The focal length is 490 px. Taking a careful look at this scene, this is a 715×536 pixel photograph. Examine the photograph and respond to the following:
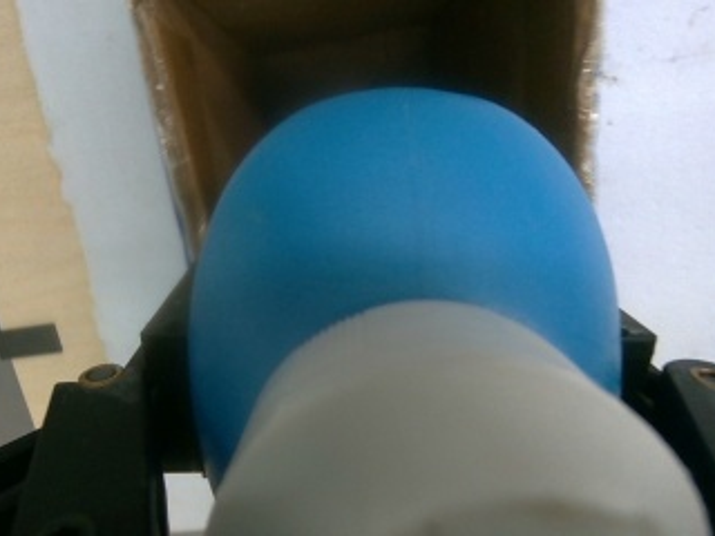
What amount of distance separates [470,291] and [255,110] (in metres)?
0.18

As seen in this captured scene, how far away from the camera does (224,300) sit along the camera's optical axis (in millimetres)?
84

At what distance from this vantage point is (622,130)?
274 millimetres

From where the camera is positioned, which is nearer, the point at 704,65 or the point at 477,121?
the point at 477,121

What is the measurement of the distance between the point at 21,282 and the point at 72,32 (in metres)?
0.16

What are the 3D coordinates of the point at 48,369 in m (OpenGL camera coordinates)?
(-0.212, -0.070, -0.316)

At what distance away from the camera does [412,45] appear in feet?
0.84

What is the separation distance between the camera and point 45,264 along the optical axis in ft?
0.98

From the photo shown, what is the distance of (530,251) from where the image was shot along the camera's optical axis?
0.270 feet

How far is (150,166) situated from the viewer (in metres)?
0.28

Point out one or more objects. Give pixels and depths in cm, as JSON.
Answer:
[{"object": "blue bottle", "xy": [410, 244], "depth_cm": 7.8}]

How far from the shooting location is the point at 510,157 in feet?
0.28

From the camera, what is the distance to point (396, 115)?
8.7 centimetres

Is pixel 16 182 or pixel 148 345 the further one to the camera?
pixel 16 182

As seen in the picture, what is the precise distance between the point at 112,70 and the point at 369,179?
0.25 metres

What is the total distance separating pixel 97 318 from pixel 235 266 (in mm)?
268

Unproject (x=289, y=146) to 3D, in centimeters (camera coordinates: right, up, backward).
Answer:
(-1.2, 2.2, -8.7)

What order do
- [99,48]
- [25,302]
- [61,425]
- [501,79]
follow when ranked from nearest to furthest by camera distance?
[61,425] → [501,79] → [99,48] → [25,302]
